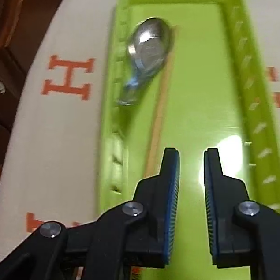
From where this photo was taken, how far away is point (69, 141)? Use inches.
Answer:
Point (69, 141) has a depth from the camera of 8.8 in.
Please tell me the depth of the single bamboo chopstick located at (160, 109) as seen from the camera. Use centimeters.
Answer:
The distance between the lens and the single bamboo chopstick located at (160, 109) is 22.5 cm.
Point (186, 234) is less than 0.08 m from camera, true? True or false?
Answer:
False.
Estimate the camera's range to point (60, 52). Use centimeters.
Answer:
The range from the camera to point (60, 52) is 25.5 cm.
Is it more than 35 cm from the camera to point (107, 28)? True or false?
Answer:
False.
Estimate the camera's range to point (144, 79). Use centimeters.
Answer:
The camera is separated from point (144, 79) by 22.4 cm.
